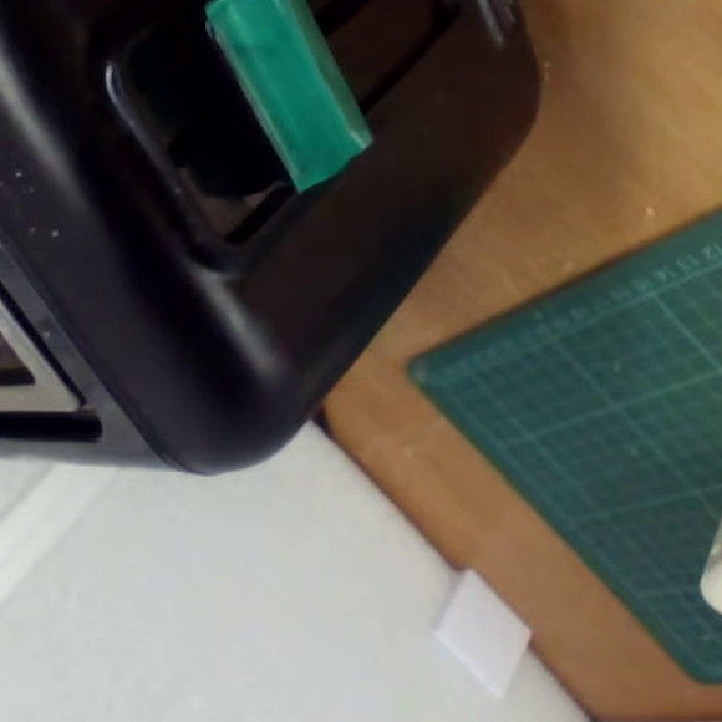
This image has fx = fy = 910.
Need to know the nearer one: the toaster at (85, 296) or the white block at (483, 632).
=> the toaster
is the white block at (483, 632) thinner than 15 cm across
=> yes
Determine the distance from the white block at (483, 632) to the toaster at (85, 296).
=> around 23 in
